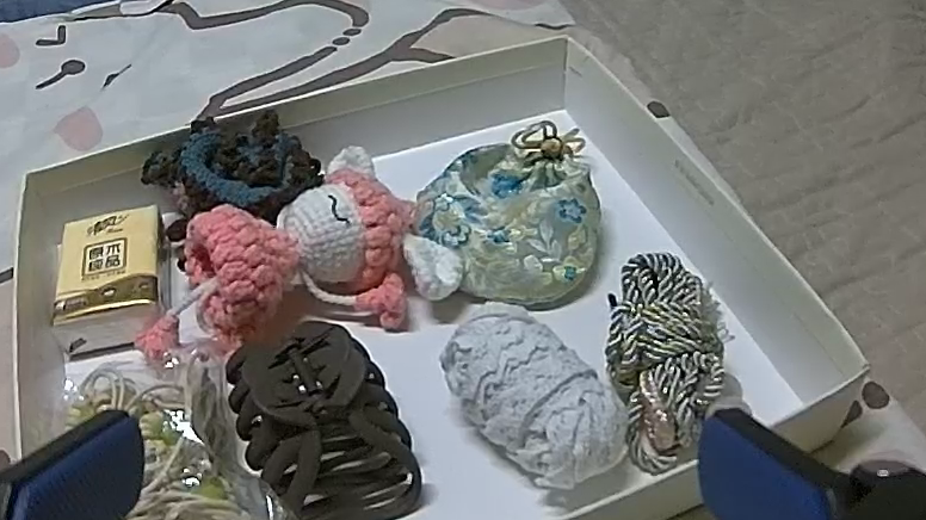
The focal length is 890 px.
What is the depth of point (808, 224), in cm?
47.3
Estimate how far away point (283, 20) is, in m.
0.607
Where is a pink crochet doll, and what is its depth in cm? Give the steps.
Position in the image: (346, 234)
Edge pixels: (140, 339), (409, 222)
Apparent size = sqrt((409 - 140)^2 + (339 - 222)^2) = 293 px
Real size ≈ 13.4 cm
Depth = focal length * real size / apparent size = 890 * 13.4 / 293 = 40.7 cm
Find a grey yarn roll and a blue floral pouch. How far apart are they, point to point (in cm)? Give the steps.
Grey yarn roll: at (525, 390), depth ≈ 32.3 cm
Blue floral pouch: at (518, 206), depth ≈ 41.7 cm
Difference across the image ≈ 6.8 cm
Depth difference = 41.7 - 32.3 = 9.4 cm
Distance = sqrt(difference across the image^2 + depth difference^2) = sqrt(6.8^2 + 9.4^2) = 11.6 cm
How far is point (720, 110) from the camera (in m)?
0.553
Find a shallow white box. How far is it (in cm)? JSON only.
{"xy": [393, 110], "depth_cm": 48.7}
